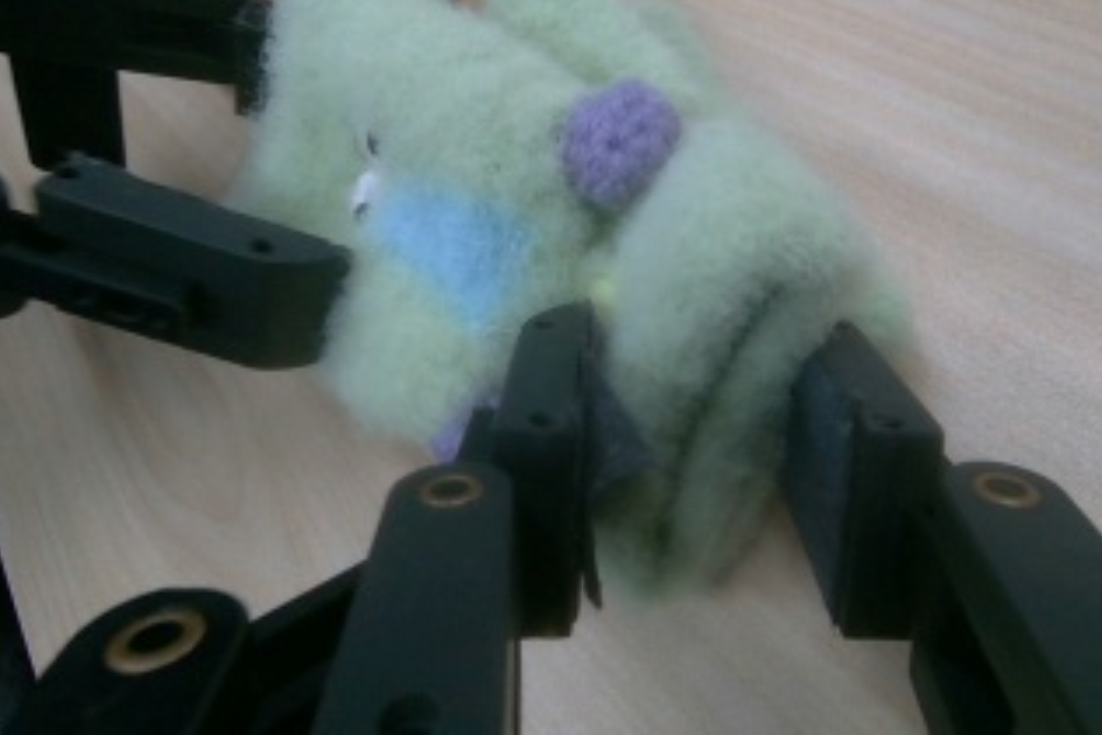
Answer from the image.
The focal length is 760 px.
(1) Am I right that the small purple knitted knob at [624, 141] is wider than 3 centimeters?
A) No B) Yes
Solution: A) No
